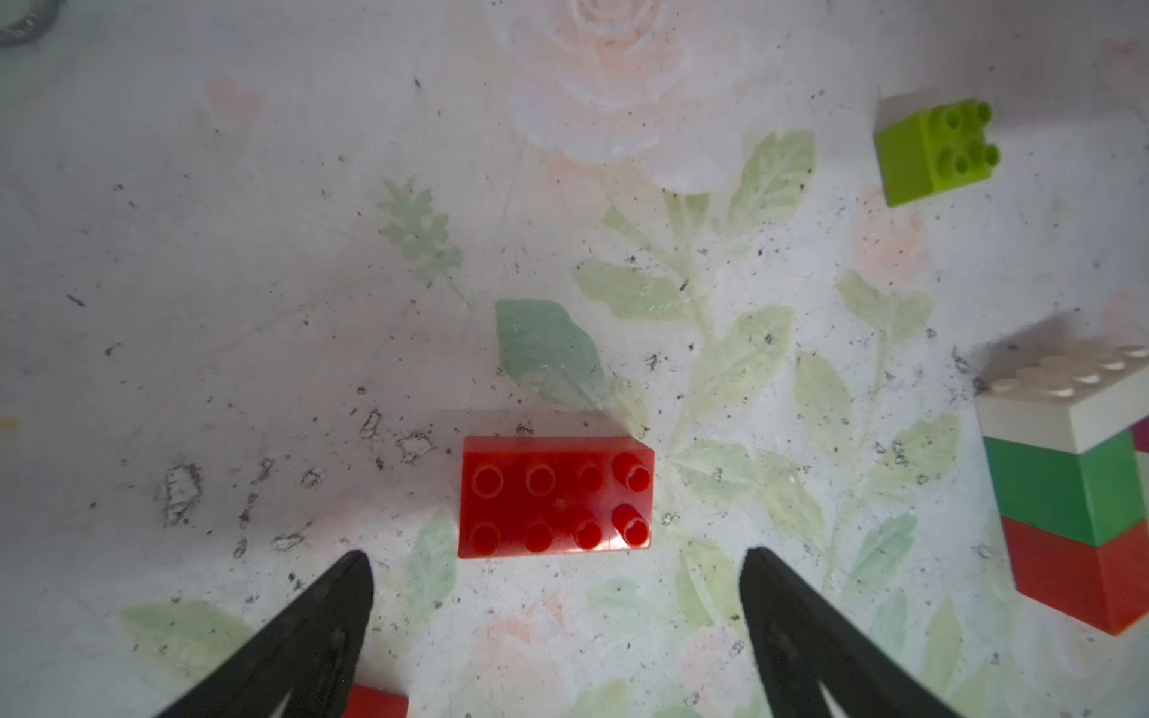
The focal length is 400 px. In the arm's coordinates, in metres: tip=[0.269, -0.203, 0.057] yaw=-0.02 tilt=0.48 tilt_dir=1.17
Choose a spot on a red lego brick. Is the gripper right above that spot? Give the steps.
Red lego brick: at (552, 495)
Where the gripper would land: (543, 514)
Gap right in the image ≈ 0.003 m
Gap up in the image ≈ 0.006 m
Image right, in the arm's axes = (cos(yaw), sin(yaw)) = (cos(-0.02), sin(-0.02)) = (1.000, -0.020)
Image up, in the arm's axes = (-sin(yaw), cos(yaw)) = (0.020, 1.000)
Move = gap right × image right + gap up × image up = 0.003 × (1.000, -0.020) + 0.006 × (0.020, 1.000) = (0.003, 0.006) m
Goal = tip + move = (0.269, -0.203) + (0.003, 0.006) = (0.272, -0.197) m
Distance to move = √(0.003² + 0.006²) = 0.007 m
Lined up (within 0.02 m)? 0.007 < 0.02, so yes
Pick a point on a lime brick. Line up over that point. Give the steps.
Lime brick: at (935, 155)
Where the gripper would land: (543, 514)
Gap right in the image ≈ 0.161 m
Gap up in the image ≈ 0.121 m
Image right, in the arm's axes = (cos(yaw), sin(yaw)) = (cos(-0.02), sin(-0.02)) = (1.000, -0.020)
Image up, in the arm's axes = (-sin(yaw), cos(yaw)) = (0.020, 1.000)
Move = gap right × image right + gap up × image up = 0.161 × (1.000, -0.020) + 0.121 × (0.020, 1.000) = (0.163, 0.118) m
Goal = tip + move = (0.269, -0.203) + (0.163, 0.118) = (0.432, -0.085) m
Distance to move = √(0.163² + 0.118²) = 0.201 m
Already lined up (within 0.02 m)? 0.201 ≥ 0.02, so no
